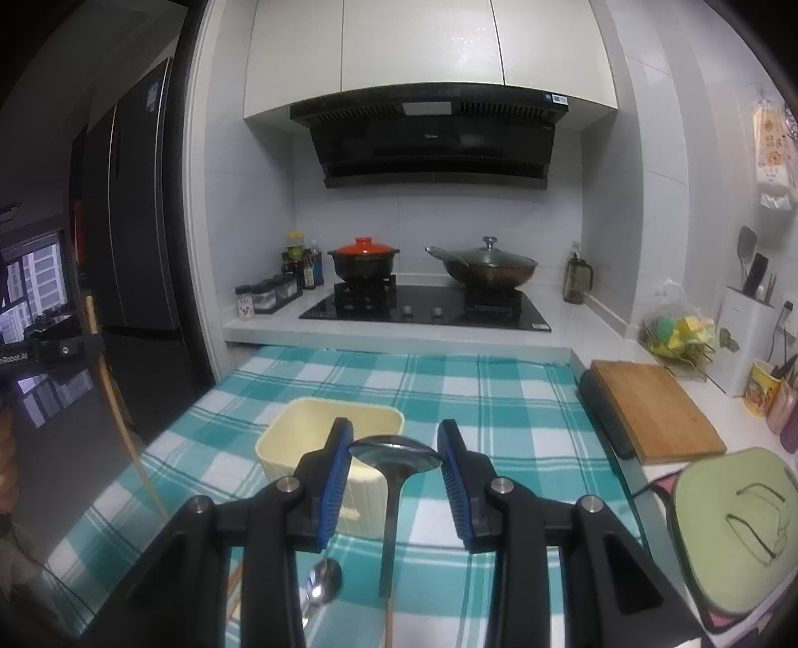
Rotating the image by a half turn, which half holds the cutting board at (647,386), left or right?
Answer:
left
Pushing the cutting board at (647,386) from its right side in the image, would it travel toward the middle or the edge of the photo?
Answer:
the middle
